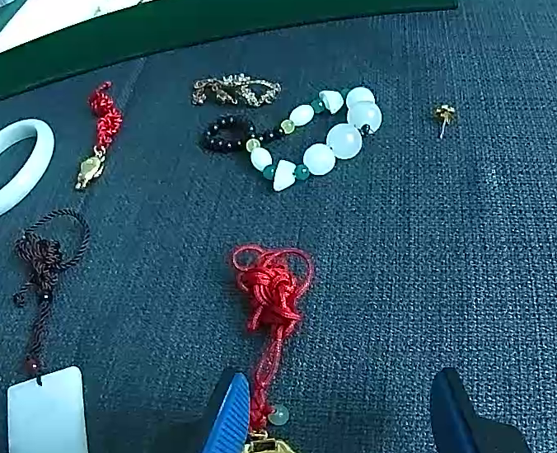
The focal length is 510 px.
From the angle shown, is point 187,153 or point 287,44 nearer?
point 187,153

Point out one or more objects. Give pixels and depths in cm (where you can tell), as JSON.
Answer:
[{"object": "red knot cord", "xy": [275, 294]}, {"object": "gold stud", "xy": [442, 112], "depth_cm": 19.9}]

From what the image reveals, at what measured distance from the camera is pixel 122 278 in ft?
0.637

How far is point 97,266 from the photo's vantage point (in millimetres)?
201

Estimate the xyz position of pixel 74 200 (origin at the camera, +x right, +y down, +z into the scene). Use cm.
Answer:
(-9.8, -1.3, 23.0)

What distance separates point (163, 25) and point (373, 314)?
8.21 inches

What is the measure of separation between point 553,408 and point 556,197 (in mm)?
80

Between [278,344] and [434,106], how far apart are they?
123 millimetres

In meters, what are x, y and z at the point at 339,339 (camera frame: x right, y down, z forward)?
(0.019, 0.036, 0.157)

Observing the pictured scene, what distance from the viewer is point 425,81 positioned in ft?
0.717

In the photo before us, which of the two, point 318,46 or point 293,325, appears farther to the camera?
point 318,46

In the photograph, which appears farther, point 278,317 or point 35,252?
point 35,252

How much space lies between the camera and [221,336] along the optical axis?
16.9cm

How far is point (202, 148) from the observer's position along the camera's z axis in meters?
0.226

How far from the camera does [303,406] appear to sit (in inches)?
5.80

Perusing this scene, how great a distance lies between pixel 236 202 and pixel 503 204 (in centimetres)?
10.2

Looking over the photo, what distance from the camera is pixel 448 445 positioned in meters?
0.092

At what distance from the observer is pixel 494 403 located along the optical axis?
0.433 feet
